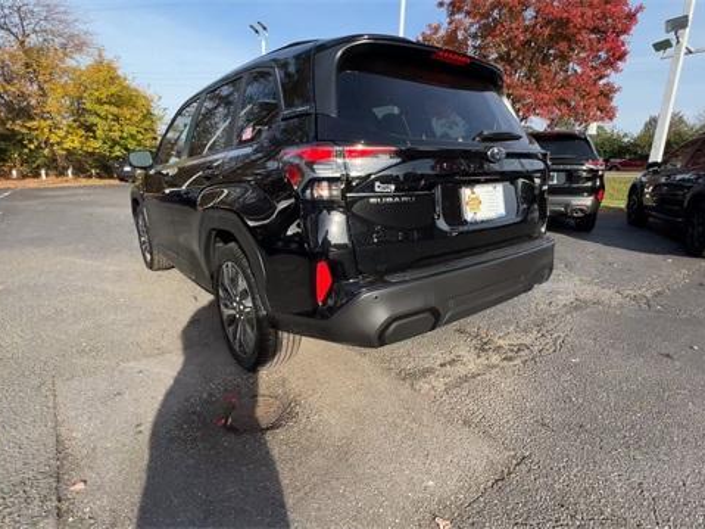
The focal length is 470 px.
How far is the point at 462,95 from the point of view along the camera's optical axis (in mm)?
2801

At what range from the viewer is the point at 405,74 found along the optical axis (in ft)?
8.29

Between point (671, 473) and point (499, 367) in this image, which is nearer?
point (671, 473)

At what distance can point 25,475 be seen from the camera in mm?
2113

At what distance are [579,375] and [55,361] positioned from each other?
339 centimetres

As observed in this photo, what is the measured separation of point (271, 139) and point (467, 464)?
1.82m

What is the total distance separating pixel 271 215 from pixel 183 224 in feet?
5.21

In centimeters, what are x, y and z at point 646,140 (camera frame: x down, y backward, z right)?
(-1143, -4147, 2721)

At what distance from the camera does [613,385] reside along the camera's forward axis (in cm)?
269

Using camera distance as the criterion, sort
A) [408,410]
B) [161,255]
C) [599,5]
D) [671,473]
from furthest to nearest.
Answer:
[599,5]
[161,255]
[408,410]
[671,473]

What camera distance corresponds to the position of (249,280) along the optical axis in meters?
2.66

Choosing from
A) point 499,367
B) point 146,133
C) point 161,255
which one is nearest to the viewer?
point 499,367

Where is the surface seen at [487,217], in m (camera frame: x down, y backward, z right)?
(-0.26, -2.58, 0.76)

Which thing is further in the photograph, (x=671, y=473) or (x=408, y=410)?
(x=408, y=410)

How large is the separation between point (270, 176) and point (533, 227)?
170cm

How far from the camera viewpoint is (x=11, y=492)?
201cm

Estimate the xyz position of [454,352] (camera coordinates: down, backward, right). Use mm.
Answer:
(605, -3177, 701)

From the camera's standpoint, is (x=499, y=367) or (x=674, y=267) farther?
(x=674, y=267)

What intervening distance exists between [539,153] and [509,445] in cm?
181

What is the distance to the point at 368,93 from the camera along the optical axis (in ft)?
7.70

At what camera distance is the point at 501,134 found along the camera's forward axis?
2.75 m

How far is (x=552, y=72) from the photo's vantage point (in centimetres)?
1660

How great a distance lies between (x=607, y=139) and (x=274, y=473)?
48.6 m
